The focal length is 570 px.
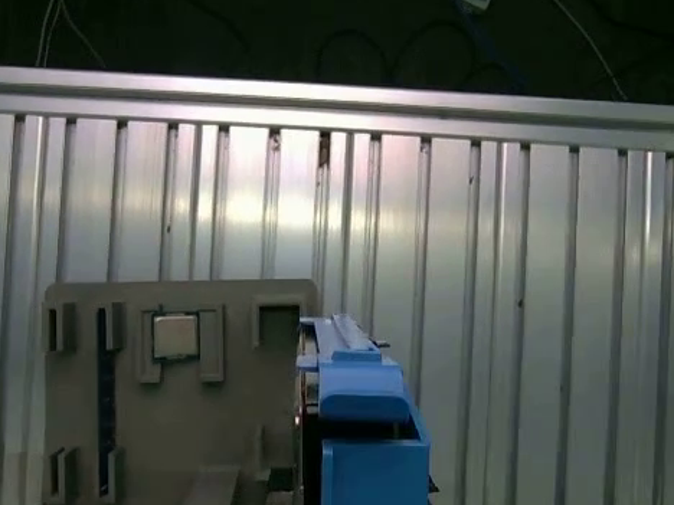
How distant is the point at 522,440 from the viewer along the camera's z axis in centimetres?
45.2

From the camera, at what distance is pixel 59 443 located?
0.41 metres

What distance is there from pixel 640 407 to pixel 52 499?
1.494 feet

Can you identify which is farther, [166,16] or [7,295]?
[166,16]

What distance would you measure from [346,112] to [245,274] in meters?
0.15

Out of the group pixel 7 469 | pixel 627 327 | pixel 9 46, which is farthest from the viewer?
pixel 9 46

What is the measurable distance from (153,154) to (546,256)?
32.2 centimetres

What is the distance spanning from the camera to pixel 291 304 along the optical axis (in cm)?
42.8

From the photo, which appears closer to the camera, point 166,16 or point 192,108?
point 192,108

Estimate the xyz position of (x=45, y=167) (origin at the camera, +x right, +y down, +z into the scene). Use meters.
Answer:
(-0.229, -0.067, 0.439)

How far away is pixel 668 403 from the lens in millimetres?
464

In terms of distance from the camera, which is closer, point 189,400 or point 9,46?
point 189,400

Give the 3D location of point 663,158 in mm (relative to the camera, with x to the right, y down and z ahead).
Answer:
(264, -75, 476)

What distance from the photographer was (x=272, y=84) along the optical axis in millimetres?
454

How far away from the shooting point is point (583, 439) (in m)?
0.46

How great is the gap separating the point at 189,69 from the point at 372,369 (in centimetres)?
128.1

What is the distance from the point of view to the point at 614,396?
461 mm

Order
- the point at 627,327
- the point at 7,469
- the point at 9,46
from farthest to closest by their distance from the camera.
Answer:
the point at 9,46, the point at 627,327, the point at 7,469

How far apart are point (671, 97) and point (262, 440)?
4.496 feet

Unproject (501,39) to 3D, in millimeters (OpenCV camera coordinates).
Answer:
(378, -489, 1348)

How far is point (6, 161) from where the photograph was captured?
436 mm

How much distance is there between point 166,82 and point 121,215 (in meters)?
0.11

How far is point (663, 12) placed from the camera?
1396mm
